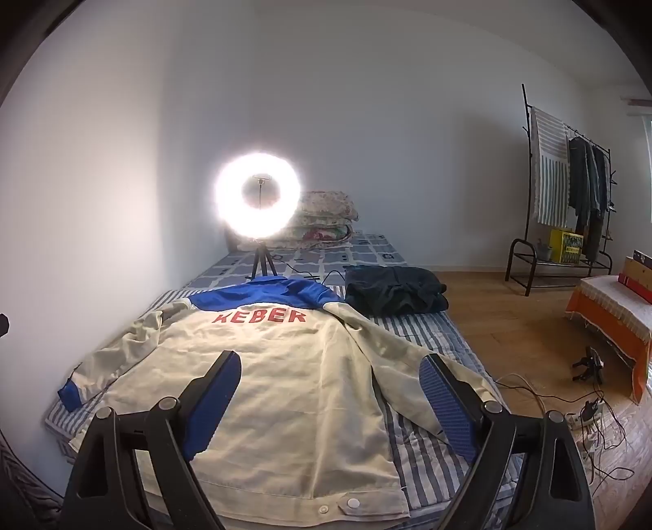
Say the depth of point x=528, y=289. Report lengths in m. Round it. Approximately 1.5m
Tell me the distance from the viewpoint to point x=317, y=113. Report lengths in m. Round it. Approximately 1.7m
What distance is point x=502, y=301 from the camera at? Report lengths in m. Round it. Approximately 1.4m
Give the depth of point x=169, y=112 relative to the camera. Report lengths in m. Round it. Approximately 0.8m
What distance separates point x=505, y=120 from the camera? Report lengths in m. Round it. Approximately 1.5m
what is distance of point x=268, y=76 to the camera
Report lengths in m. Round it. Approximately 1.5m
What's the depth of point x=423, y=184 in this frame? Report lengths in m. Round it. Approximately 1.8m
